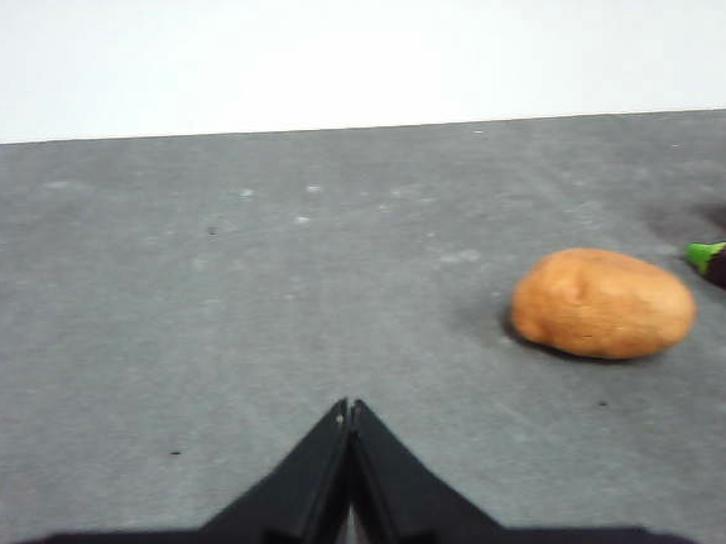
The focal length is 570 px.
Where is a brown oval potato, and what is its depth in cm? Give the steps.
Location: (587, 302)
Edges: (599, 357), (609, 251)
Size in the image = √((609 − 599)² + (357 − 251)²) = 106 px
True size ≈ 6.0 cm
Distance = focal length × true size ÷ size in the image = 570 × 6.0 ÷ 106 = 32.3 cm
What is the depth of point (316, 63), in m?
0.67
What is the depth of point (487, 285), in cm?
40.5
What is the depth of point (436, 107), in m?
0.72
